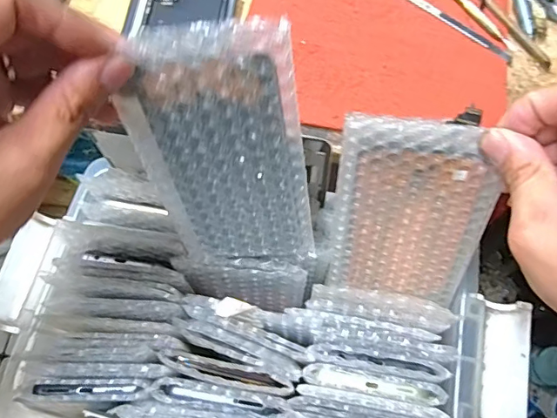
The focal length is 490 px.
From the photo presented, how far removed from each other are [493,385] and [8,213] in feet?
1.015

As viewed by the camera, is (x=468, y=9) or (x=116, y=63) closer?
(x=116, y=63)

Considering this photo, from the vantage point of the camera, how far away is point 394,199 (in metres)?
0.289

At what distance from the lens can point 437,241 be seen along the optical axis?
12.07 inches

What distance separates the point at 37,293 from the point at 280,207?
0.196 metres

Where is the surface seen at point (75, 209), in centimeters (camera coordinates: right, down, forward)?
(-15.6, 0.0, 37.4)

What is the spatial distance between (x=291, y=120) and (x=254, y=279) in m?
0.137

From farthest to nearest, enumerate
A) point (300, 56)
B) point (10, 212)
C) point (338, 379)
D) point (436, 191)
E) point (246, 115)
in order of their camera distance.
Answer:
point (300, 56), point (338, 379), point (436, 191), point (246, 115), point (10, 212)

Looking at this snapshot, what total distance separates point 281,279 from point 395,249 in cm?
8.0

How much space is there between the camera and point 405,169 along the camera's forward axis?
272 millimetres

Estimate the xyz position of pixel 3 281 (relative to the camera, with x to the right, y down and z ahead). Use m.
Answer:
(-0.203, 0.054, 0.360)

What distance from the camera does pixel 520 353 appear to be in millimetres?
325

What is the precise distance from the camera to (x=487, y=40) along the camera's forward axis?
0.468 m

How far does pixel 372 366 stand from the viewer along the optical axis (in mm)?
305

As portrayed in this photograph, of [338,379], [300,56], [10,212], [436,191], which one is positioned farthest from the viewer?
[300,56]

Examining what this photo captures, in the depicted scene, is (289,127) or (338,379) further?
(338,379)

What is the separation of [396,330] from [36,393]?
0.233m

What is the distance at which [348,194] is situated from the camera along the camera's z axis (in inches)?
11.60

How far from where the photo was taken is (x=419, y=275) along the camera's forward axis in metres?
0.331

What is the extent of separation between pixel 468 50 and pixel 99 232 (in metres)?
0.368

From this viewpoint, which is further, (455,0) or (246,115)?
(455,0)

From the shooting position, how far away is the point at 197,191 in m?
0.283

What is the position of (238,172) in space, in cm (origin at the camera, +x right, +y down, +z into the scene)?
(-2.2, -2.0, 27.0)
